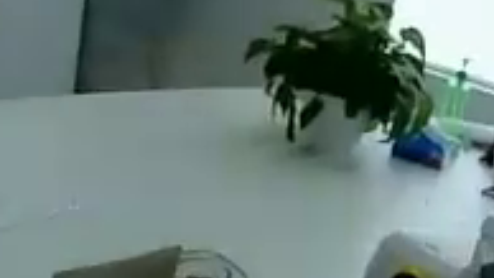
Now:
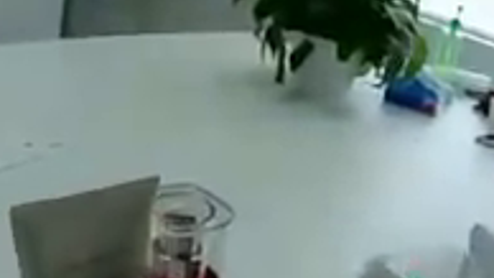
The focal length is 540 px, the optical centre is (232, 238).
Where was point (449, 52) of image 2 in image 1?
[455, 104]
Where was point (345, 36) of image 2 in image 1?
[352, 94]
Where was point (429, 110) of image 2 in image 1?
[435, 164]
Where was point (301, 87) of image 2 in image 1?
[311, 144]
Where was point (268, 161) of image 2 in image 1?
[279, 219]
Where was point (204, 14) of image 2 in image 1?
[216, 65]
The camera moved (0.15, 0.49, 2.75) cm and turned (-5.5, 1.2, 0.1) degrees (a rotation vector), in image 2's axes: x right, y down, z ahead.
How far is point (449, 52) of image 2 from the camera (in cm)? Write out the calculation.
Match in image 1: (455, 104)
Lens distortion: too large to triangulate
Depth ≈ 153.2 cm
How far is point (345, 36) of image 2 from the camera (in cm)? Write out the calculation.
Match in image 1: (352, 94)
Lens distortion: too large to triangulate
Depth ≈ 96.4 cm
